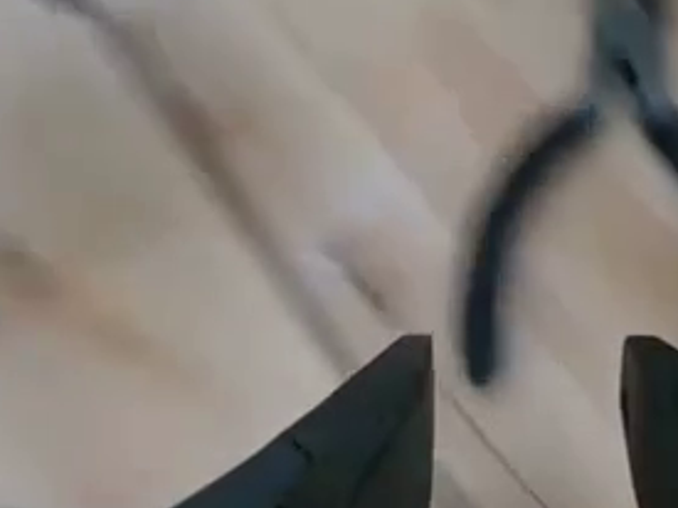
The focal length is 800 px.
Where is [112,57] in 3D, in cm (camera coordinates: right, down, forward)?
(-6.5, -5.7, 24.1)

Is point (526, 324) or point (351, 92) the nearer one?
point (526, 324)

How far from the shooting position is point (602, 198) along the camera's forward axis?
0.647ft

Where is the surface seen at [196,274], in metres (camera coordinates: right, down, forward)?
(-0.035, 0.005, 0.209)

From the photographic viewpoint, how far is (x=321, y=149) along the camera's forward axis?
217mm

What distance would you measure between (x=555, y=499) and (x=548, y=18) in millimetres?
132

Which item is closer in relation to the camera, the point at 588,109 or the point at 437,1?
the point at 588,109

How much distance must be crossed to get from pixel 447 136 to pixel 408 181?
17mm

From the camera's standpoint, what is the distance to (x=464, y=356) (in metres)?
0.187

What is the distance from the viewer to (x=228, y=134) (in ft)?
0.735

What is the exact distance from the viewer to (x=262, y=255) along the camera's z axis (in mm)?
208

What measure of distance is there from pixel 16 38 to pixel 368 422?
21.4 cm

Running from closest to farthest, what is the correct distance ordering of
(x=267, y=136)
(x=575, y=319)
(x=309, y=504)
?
(x=309, y=504) < (x=575, y=319) < (x=267, y=136)

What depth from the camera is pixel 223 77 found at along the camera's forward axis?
232 mm

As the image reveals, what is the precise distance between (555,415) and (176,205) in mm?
111

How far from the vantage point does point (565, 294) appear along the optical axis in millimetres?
189

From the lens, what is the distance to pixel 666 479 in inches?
3.31

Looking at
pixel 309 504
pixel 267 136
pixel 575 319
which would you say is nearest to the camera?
pixel 309 504

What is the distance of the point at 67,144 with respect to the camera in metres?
0.231

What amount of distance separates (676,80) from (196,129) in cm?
13.3

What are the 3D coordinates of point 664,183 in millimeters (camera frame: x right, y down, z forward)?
(84, -18, 195)

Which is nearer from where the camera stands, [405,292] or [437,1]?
[405,292]
